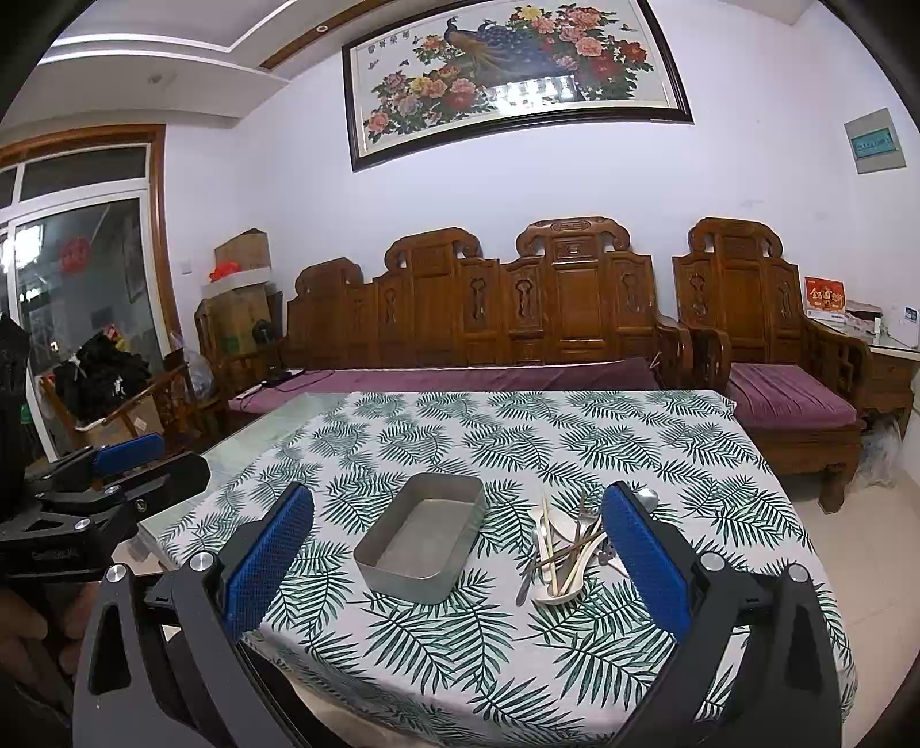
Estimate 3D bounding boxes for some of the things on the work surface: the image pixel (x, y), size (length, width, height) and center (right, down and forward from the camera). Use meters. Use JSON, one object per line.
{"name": "rectangular metal tray", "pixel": [416, 550], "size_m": [0.219, 0.140, 0.053], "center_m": [-0.046, 0.218, 0.452]}

